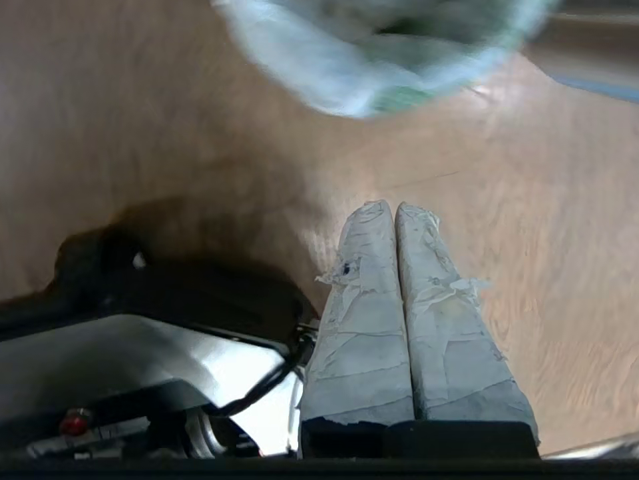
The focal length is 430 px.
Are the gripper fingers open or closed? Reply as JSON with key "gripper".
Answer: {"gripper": "closed"}
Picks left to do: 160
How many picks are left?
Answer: 160 picks
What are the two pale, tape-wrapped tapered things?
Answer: They are the fingers of the gripper.
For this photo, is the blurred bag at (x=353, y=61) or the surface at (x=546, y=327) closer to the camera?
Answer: blurred bag at (x=353, y=61)
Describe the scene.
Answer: A gripper with two worn, pale-wrapped fingers points over a wood-grain surface. A blurry white and green object is at the top, and black and silver equipment with a cable sits at the lower left.
